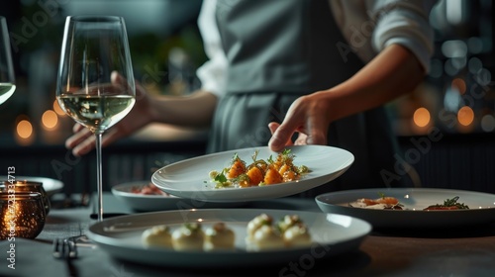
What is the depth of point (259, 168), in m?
1.39
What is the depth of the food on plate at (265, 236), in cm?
108.3
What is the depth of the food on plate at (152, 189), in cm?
161.9
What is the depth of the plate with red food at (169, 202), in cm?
149.8
